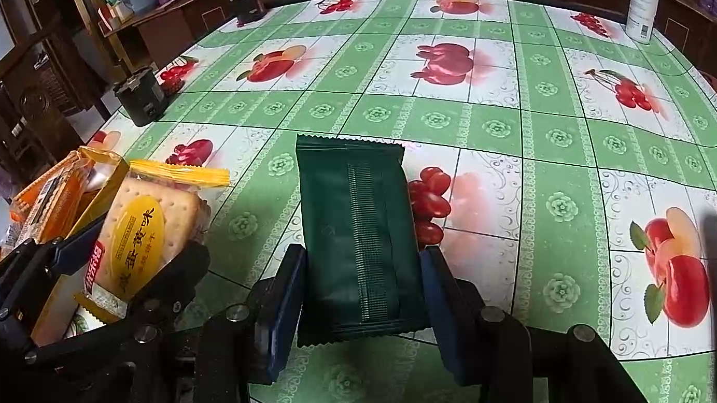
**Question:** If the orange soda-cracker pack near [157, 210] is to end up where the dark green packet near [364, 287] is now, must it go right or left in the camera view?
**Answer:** Right

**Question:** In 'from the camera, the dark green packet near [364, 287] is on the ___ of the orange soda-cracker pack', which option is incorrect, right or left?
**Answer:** Left

